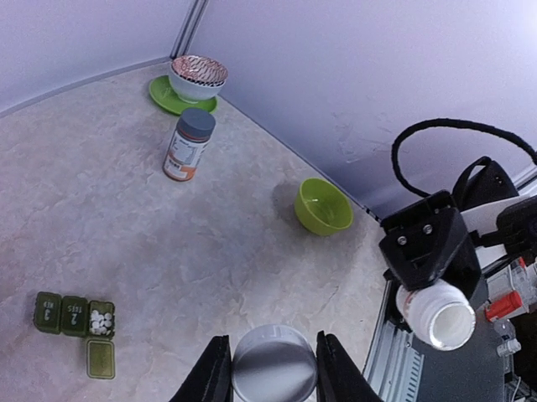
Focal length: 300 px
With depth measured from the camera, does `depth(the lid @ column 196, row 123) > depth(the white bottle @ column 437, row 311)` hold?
yes
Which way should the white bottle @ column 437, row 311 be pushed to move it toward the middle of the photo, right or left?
left
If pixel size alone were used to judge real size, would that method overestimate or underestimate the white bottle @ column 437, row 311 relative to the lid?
overestimate
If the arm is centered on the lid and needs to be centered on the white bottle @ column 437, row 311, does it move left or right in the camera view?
right
